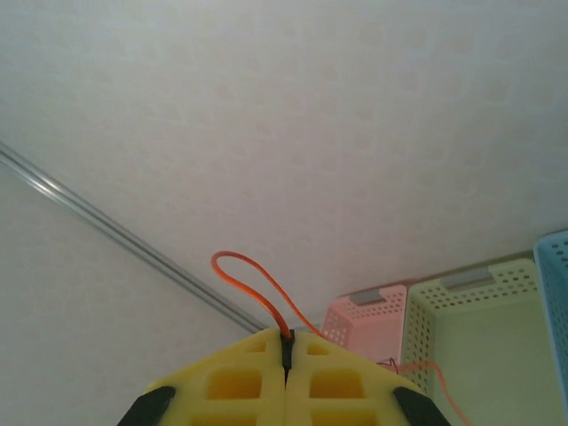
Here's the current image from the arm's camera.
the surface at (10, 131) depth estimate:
71.6 cm
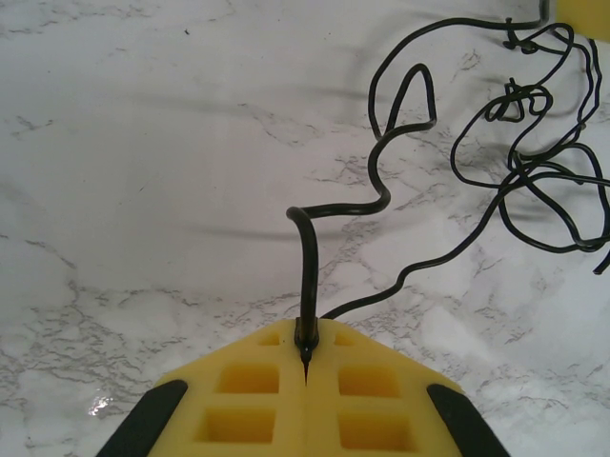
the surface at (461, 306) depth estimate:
18.0 cm
